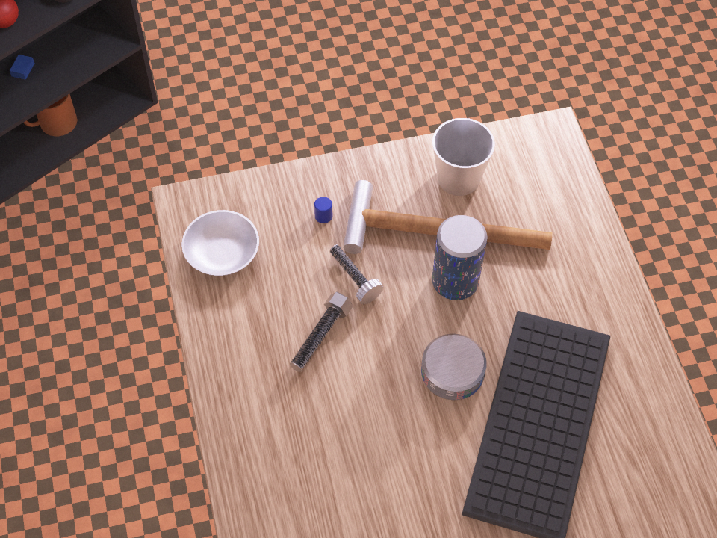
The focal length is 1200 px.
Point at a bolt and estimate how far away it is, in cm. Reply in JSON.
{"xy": [333, 311], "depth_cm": 163.2}
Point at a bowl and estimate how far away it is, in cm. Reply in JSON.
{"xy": [220, 243], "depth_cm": 171.0}
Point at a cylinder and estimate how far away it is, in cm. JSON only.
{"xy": [323, 210], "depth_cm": 170.6}
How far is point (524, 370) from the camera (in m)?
1.60
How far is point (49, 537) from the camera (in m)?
2.43
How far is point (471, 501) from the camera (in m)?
1.51
